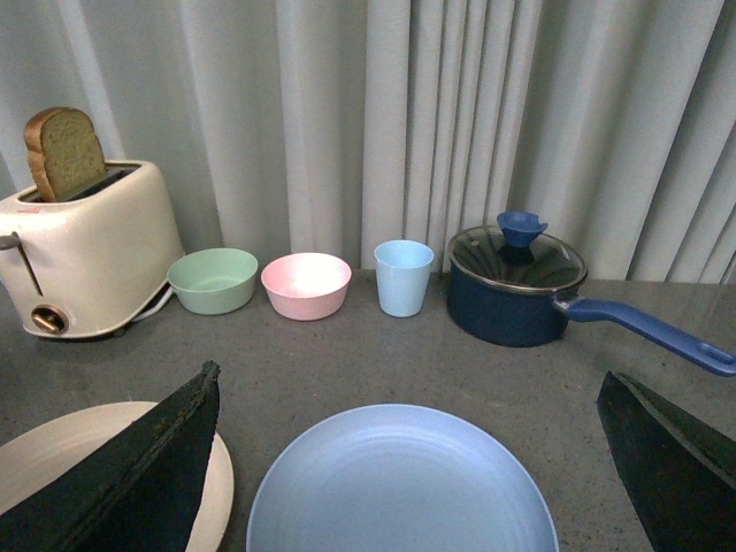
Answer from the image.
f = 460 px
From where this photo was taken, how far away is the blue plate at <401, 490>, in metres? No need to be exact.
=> 0.38 m
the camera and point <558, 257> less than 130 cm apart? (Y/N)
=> Y
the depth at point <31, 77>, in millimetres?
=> 577 mm
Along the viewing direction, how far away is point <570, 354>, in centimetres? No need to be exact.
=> 54 cm
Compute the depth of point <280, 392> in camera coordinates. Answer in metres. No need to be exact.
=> 0.48 m
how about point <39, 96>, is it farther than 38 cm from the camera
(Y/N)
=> Y
